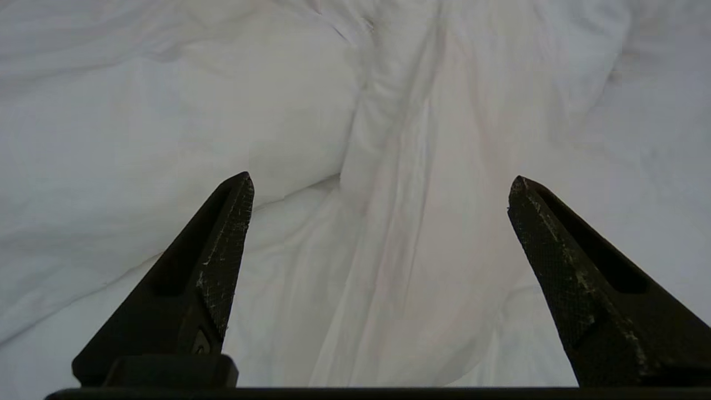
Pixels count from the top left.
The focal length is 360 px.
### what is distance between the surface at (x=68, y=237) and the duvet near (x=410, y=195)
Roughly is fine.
Looks like 35 centimeters.

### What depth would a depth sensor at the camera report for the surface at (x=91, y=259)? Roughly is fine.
Maybe 38 centimeters.

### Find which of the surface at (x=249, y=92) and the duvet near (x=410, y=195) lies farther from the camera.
The surface at (x=249, y=92) is the more distant one.

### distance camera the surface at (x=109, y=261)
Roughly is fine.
It's roughly 40 centimeters from the lens.

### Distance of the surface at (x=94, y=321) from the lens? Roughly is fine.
Looks like 39 centimeters.

